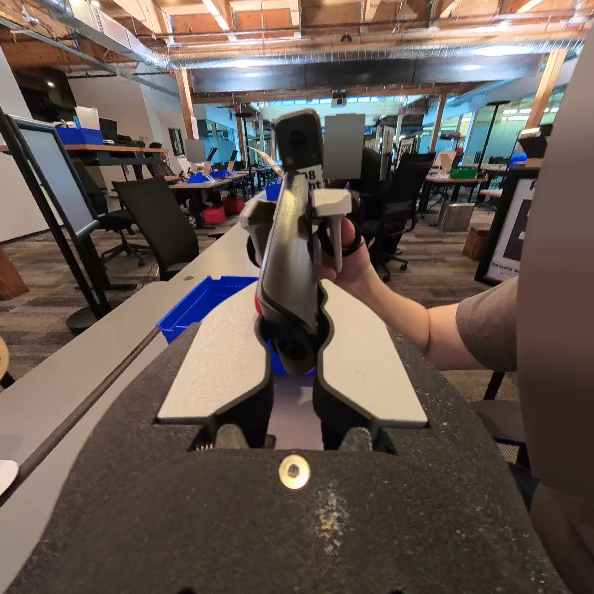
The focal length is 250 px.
Along the camera's viewing axis, point (393, 398) is 0.07 m out.
Along the camera's viewing axis, point (153, 223) is 1.27 m out.
The estimated depth of point (69, 280) from the camera is 2.59 m.
Comparing point (298, 368) with point (448, 223), the object at greater depth is point (448, 223).
Measured from the camera, point (507, 28) is 4.15 m away.
The camera is separated from point (337, 50) by 4.50 m.
